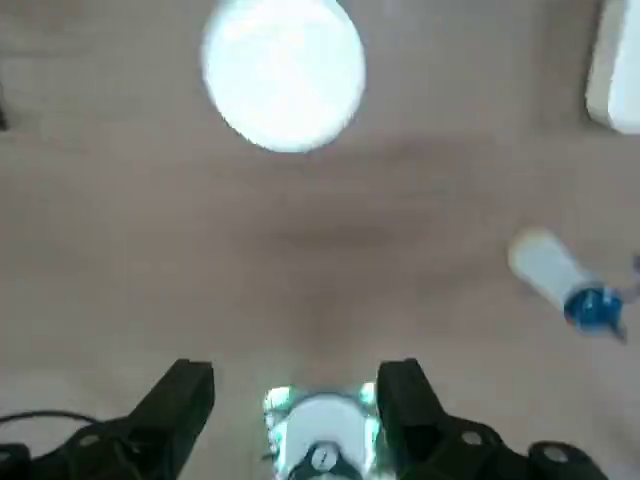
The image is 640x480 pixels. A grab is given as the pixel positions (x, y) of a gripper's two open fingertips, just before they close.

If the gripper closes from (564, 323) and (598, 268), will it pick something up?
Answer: Yes

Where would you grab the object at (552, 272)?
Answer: [[547, 313], [619, 291]]

